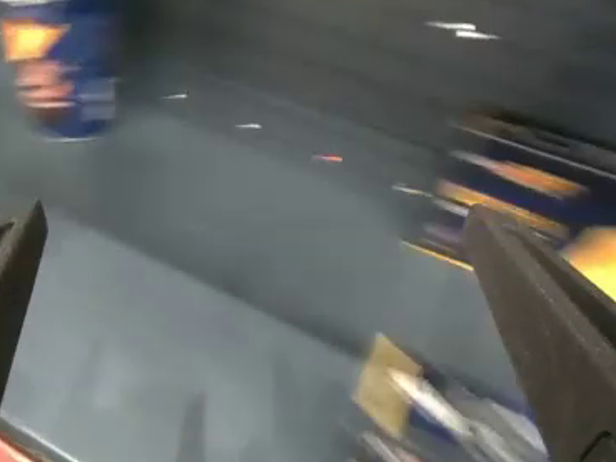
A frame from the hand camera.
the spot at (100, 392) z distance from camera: 30 centimetres.
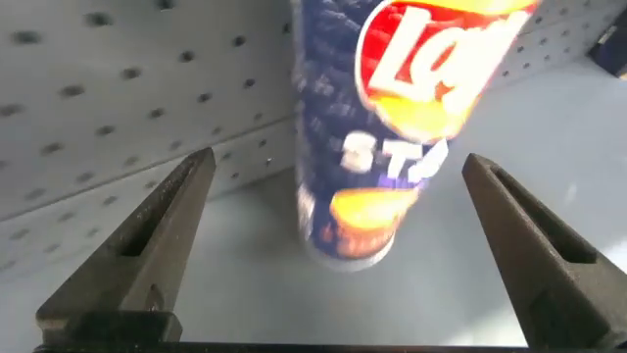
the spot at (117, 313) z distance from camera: 6 centimetres.
